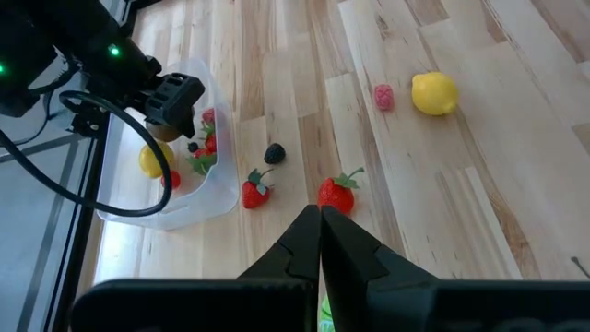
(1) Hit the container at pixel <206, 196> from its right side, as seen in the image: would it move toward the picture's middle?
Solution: No.
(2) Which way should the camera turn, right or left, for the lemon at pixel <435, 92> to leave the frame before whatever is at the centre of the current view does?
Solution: Left.
